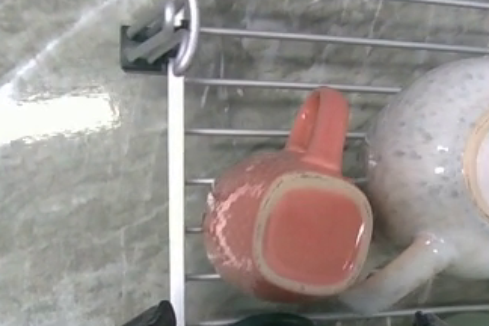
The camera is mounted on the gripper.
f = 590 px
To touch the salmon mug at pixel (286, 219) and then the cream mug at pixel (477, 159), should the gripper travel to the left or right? Right
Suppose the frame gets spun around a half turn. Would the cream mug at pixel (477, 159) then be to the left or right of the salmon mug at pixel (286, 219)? Left
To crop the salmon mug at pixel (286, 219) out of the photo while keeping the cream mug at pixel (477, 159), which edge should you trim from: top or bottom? Bottom
